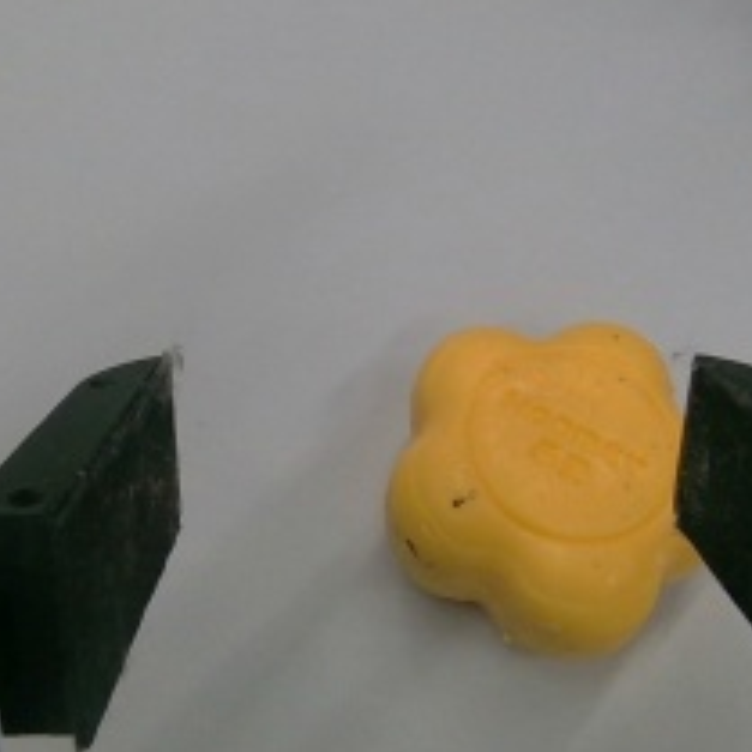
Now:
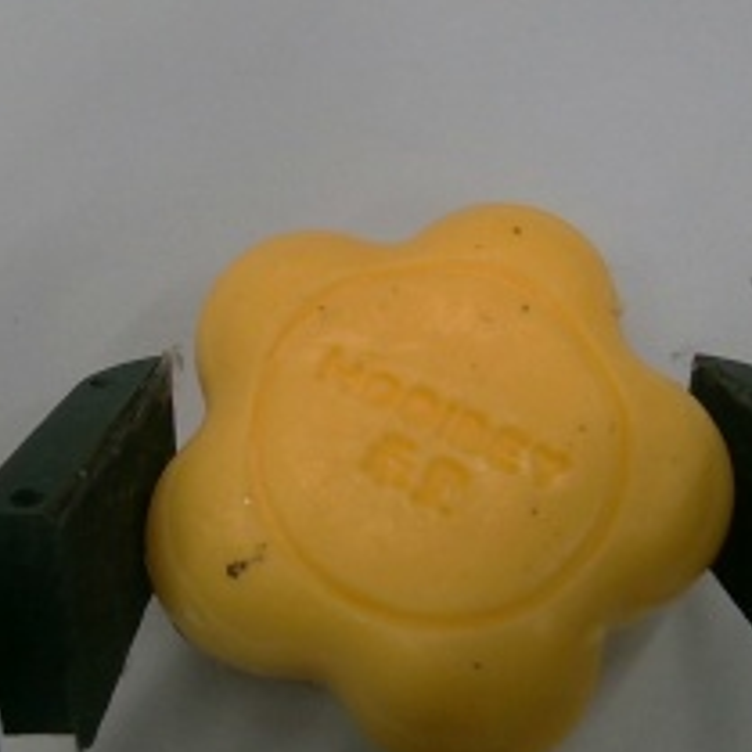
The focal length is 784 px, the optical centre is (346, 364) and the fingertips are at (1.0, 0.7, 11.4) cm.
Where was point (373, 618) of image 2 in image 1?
[529, 539]
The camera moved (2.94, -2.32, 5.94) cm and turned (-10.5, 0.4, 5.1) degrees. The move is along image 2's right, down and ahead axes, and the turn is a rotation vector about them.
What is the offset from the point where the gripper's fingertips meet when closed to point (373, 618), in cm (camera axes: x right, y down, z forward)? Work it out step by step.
In image 1: (529, 539)
Lens distortion: small
Corrected for the turn = (529, 539) rotated by (10.5, -0.4, -5.1) degrees = (528, 376)
Shift in y = 376 - 618 = -242 px
Pixels from centre = 376 - 364 = 12 px
Depth = (focal length * move down - pixels from centre * move ahead) / shift = (784 * (-2.32) - 12 * 5.94) / (-242) = (-1818.88 - 71.28) / (-242) = -1890.16 / (-242) = 7.8 cm
Right of the camera = (x - centre x) * depth / focal length = (373 - 346) * 7.8 / 784 = 0.3 cm
Down from the camera = (y - centre y) * depth / focal length = (618 - 364) * 7.8 / 784 = 2.5 cm
From the fingertips = (right, down, depth) - fingertips = (0.3, 2.5, 7.8) - (1.0, 0.7, 11.4) = (-0.7, 1.8, -3.6) cm
Would the fingertips close on that exact spot? maybe
